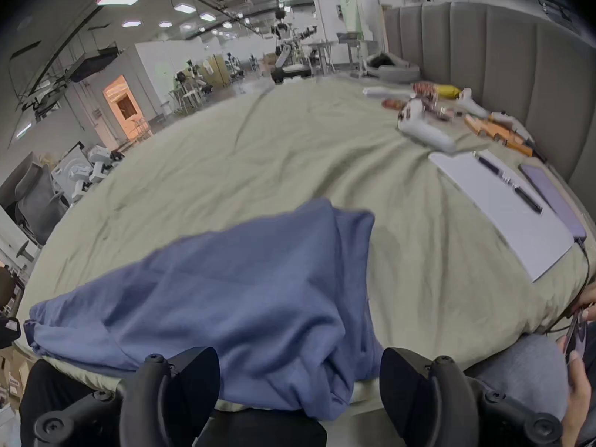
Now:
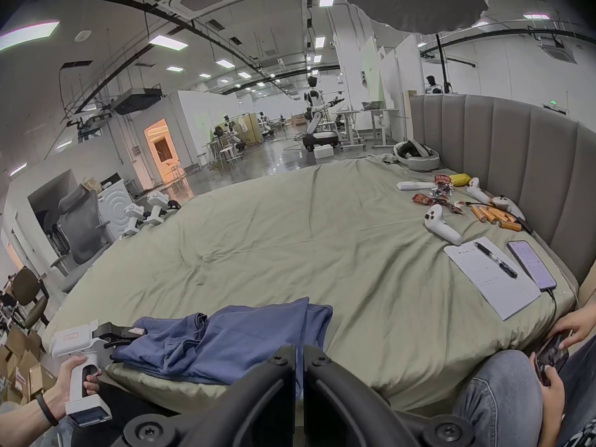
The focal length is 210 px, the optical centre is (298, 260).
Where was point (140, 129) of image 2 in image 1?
[98, 91]
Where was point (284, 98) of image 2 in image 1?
[255, 37]
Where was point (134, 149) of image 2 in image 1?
[94, 113]
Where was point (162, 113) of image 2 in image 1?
[120, 70]
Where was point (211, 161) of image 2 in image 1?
[176, 108]
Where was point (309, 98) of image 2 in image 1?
[277, 31]
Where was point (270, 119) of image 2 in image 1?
[240, 59]
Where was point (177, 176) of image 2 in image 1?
[141, 131]
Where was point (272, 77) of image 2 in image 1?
[240, 17]
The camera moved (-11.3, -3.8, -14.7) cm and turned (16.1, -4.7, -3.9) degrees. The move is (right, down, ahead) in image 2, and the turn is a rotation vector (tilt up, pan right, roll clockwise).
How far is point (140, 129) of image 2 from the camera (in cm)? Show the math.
In image 1: (98, 91)
Lens distortion: too large to triangulate
Depth by eye ≈ 515.6 cm
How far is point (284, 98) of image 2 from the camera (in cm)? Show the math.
In image 1: (255, 37)
Lens distortion: too large to triangulate
Depth by eye ≈ 559.7 cm
